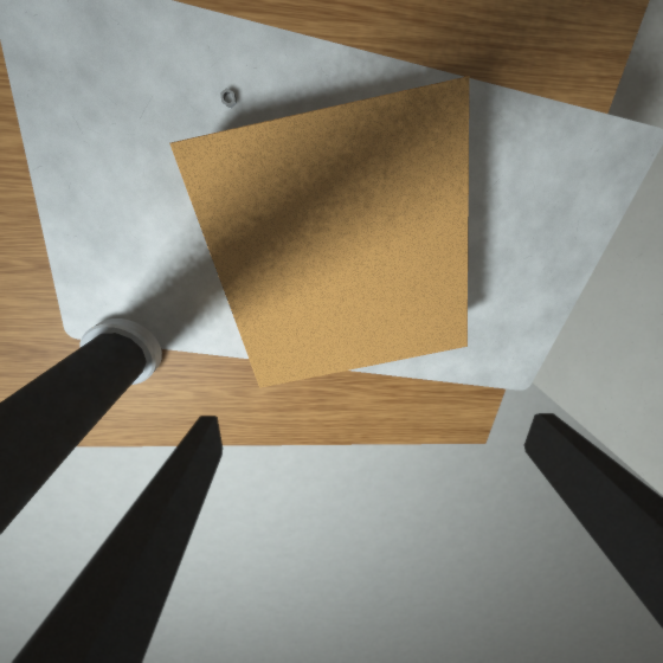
In terms of distance to the camera, which is greater: pixel (154,281) or the nut at (233,97)? Pixel (154,281), by depth.
Is the box at (340,230) less than 100 mm away from where the picture was taken? Write 1 for yes and 0 for no. 0
Can you estimate how far the box at (340,230) is from the nut at (233,97), in mm? Just about 163 mm.
